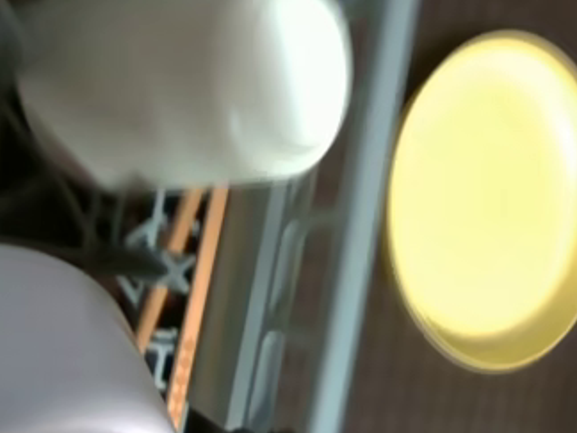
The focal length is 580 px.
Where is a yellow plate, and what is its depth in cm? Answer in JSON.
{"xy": [499, 191], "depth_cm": 35.1}
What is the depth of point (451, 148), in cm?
32.9
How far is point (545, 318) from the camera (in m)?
0.367
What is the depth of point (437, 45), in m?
0.321
